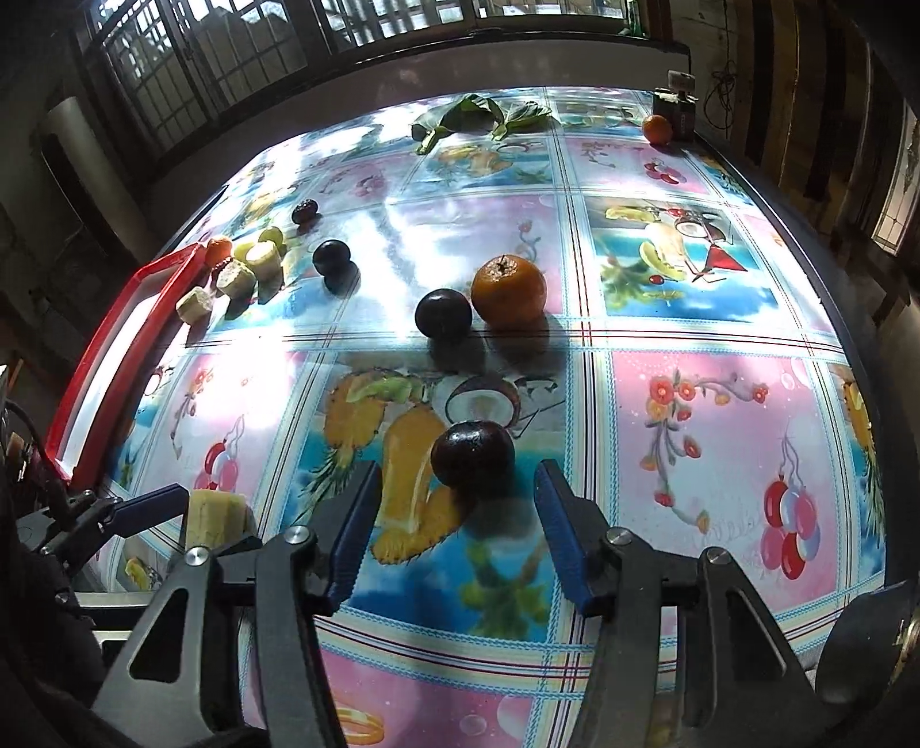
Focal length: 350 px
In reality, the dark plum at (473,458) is 0.031 m wide.
